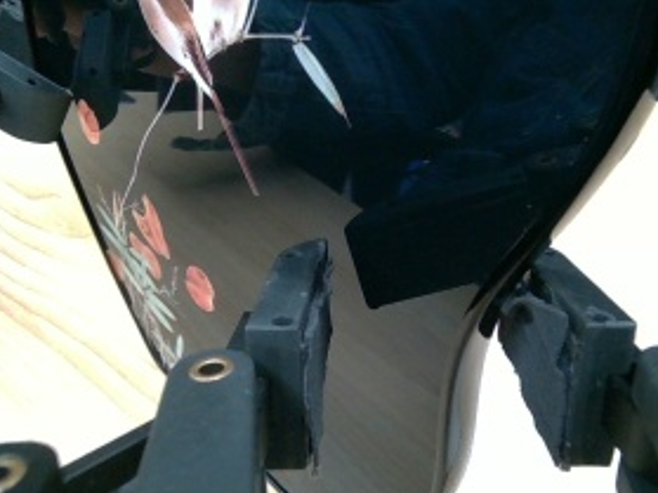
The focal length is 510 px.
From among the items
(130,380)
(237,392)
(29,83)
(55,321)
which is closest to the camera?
(237,392)

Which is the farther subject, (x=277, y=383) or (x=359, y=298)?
(x=359, y=298)

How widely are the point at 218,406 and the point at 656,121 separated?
1.257 feet

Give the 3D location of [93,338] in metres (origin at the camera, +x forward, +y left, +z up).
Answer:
(0.256, 0.113, -0.044)

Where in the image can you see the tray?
(404,102)

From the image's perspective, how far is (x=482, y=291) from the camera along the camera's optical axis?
8.4 cm

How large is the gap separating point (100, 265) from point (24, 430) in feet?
0.300

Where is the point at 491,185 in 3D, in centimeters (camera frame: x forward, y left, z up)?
(7.7, -2.5, 0.9)

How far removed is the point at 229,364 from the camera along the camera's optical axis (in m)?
0.071

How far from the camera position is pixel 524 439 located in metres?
0.204

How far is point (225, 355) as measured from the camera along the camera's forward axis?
0.240 feet

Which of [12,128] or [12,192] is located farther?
[12,192]

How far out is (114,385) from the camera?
23.8 centimetres

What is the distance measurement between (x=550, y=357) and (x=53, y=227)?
0.999 ft

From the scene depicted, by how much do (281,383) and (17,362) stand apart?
226 millimetres

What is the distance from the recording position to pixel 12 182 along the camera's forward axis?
13.40 inches

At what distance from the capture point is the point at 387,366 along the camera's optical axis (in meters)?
0.107

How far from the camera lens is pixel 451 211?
82 mm
